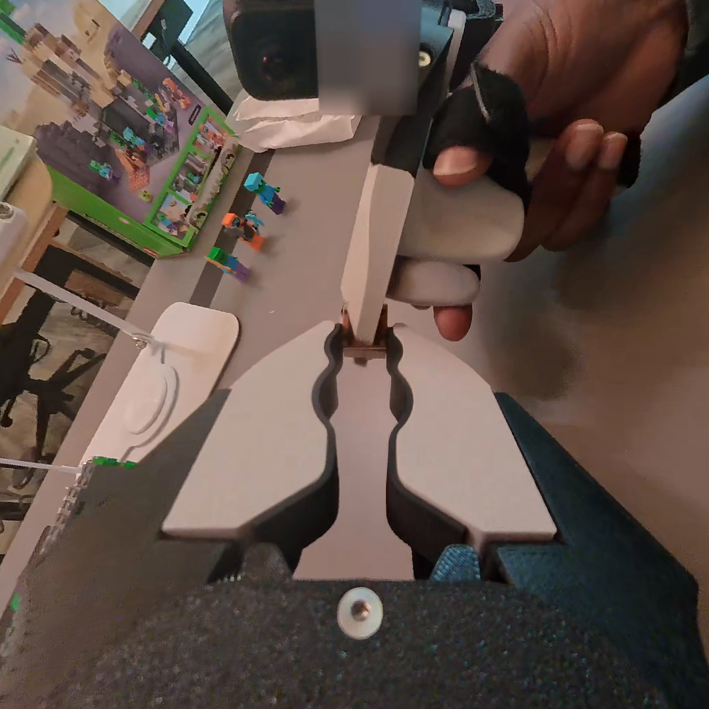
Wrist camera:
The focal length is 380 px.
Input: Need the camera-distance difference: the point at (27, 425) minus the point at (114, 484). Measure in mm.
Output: 2280 mm
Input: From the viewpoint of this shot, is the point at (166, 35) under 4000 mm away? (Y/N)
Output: Y
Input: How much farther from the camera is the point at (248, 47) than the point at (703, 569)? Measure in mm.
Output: 36 mm
